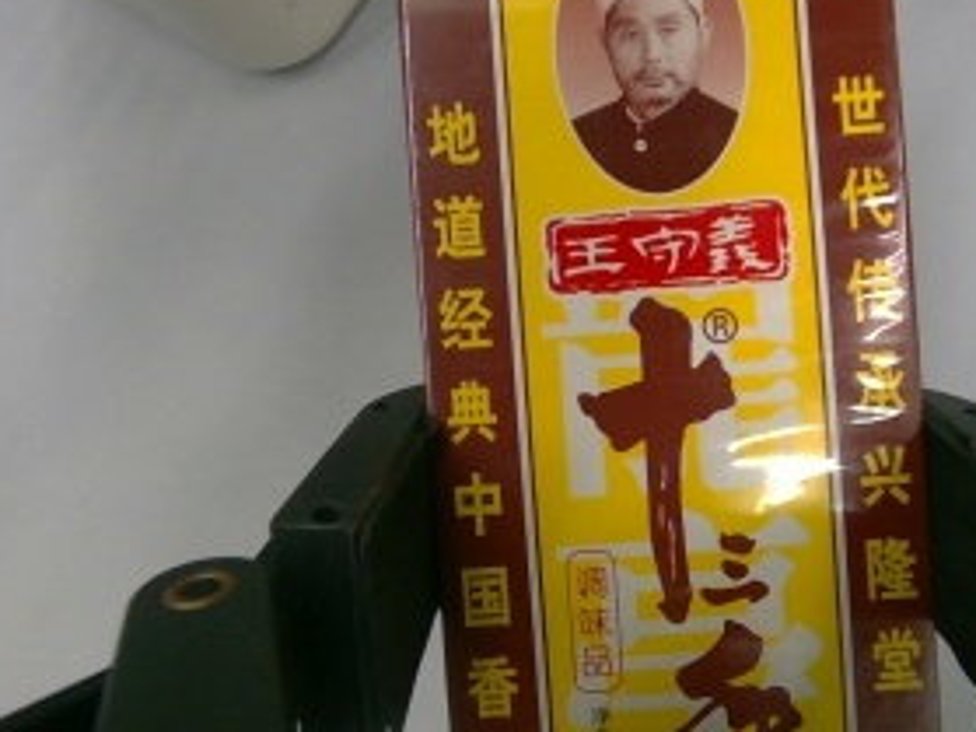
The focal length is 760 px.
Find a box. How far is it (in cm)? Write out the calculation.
Position in the image: (655, 113)
Edge pixels: (436, 410), (917, 376)
Span in the image = sqrt((917 - 436)^2 + (410 - 376)^2) = 482 px
Real span: about 5.0 cm
Distance = focal length * real span / span in the image = 760 * 5.0 / 482 = 7.9 cm
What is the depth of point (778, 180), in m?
0.078
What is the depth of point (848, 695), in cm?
7.8
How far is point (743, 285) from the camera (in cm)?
7.8
